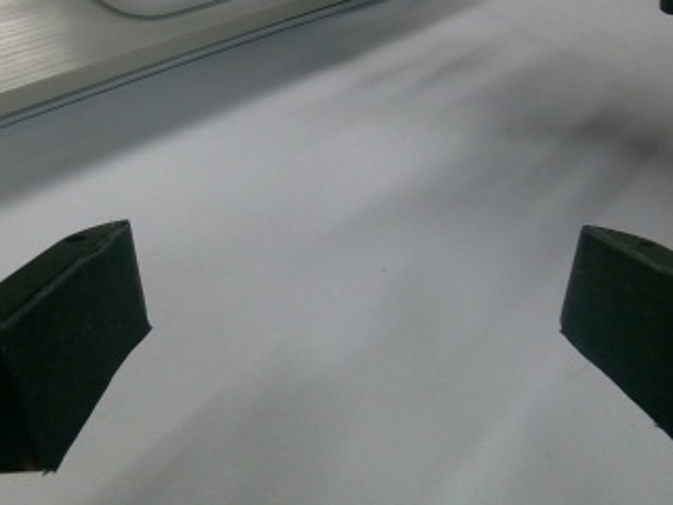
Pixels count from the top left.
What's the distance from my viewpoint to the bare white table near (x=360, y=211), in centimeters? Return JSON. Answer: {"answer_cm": 18.7}
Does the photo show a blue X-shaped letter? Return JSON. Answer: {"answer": false}
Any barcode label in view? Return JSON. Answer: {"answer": false}
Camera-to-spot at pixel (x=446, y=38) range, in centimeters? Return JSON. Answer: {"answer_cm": 28.7}
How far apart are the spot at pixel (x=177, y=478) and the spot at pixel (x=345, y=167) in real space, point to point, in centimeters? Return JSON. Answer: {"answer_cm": 13.6}
